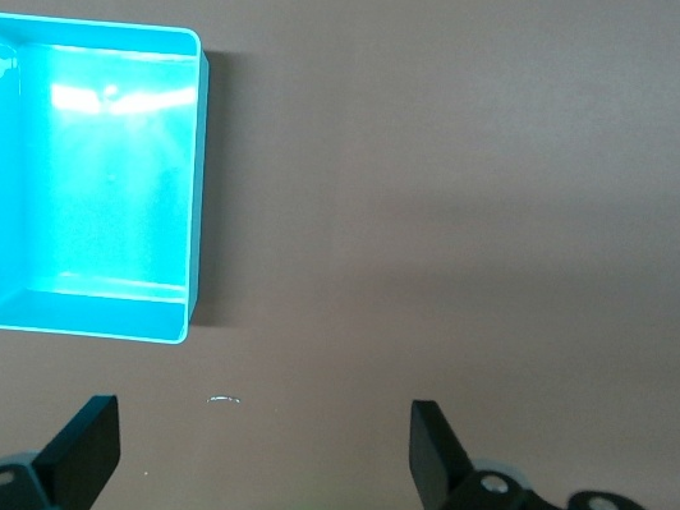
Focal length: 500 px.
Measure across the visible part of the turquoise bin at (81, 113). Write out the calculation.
Actual size ≈ 31.8 cm
Edge pixels: (65, 333), (80, 20)
Size in pixels = √((80 − 65)² + (333 − 20)²) = 313 px
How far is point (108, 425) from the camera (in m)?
0.145
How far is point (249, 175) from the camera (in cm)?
59.8
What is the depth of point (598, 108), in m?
0.583
